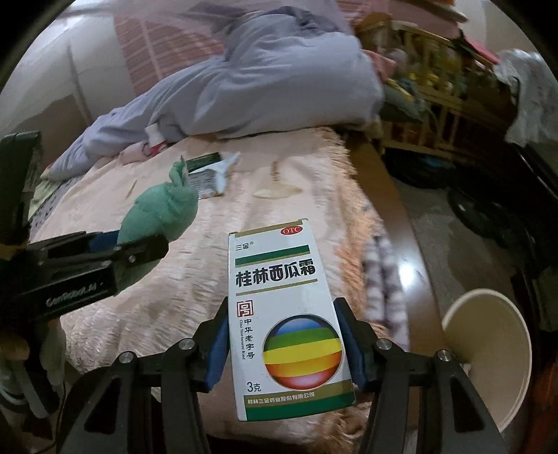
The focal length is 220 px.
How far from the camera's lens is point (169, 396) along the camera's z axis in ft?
0.16

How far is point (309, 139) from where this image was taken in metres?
0.34

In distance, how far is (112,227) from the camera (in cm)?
35.2

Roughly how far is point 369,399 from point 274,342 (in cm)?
11.1

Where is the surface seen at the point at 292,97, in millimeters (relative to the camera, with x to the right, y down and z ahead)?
(19, -249, 295)

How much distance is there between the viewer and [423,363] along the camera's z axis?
6.3 cm

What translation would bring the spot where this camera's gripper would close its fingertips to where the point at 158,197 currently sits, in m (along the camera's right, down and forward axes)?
(-0.091, -0.073, 0.007)

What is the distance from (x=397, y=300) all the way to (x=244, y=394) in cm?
15.2

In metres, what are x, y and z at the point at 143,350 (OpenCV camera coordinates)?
(-0.142, 0.107, 0.170)

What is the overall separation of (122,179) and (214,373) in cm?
62.2

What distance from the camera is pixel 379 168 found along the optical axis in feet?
1.05

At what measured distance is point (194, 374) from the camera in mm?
63

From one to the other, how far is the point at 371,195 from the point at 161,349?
31.7 centimetres

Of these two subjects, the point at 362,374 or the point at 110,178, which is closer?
the point at 362,374

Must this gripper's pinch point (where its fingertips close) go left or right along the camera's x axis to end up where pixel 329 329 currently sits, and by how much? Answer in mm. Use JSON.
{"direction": "right", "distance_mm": 20}

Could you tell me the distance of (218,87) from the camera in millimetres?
320

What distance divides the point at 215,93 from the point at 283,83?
146 mm

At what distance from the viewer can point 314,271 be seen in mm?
105

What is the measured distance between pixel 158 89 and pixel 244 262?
64.5 centimetres

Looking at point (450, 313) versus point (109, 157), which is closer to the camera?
point (450, 313)

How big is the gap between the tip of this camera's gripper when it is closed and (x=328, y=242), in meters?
0.11

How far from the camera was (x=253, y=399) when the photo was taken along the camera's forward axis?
2.83 inches

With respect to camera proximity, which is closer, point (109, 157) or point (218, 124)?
point (218, 124)

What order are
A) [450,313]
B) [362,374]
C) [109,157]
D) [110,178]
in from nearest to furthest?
[362,374]
[450,313]
[110,178]
[109,157]

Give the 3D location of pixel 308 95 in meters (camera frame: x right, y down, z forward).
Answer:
(0.046, -0.251, 0.289)

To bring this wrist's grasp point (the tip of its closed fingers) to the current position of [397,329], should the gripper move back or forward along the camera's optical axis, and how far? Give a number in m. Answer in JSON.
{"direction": "forward", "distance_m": 0.023}

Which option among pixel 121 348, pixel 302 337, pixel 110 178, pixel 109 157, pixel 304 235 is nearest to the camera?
pixel 302 337
